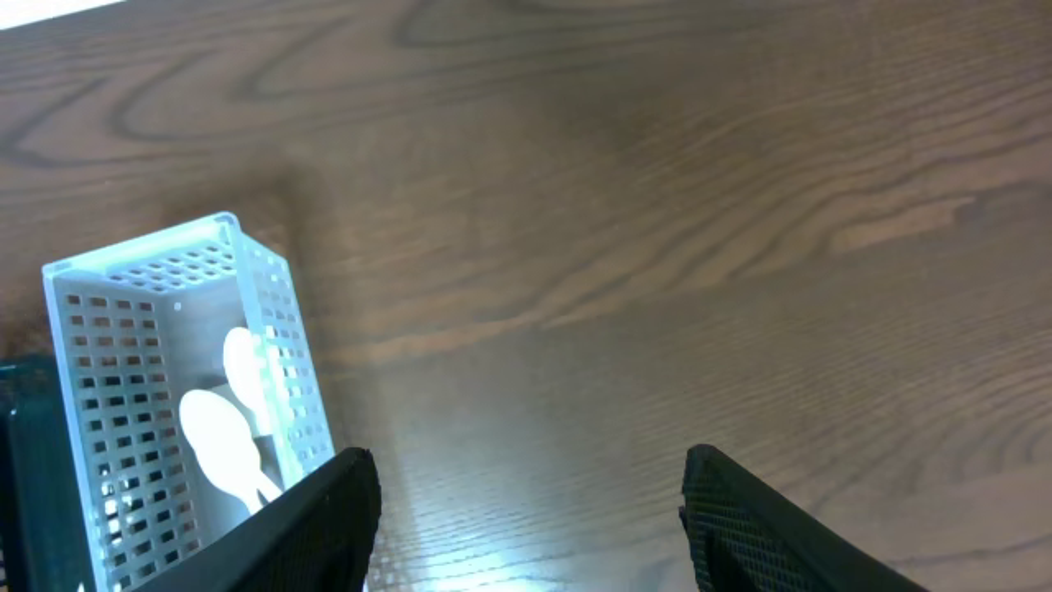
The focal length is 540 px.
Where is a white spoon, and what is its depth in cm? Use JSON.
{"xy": [214, 421], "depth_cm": 37.8}
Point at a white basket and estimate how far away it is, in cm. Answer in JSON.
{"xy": [152, 296], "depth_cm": 39.5}
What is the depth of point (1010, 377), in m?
0.385
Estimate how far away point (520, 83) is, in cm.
42.4
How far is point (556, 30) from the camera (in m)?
0.429
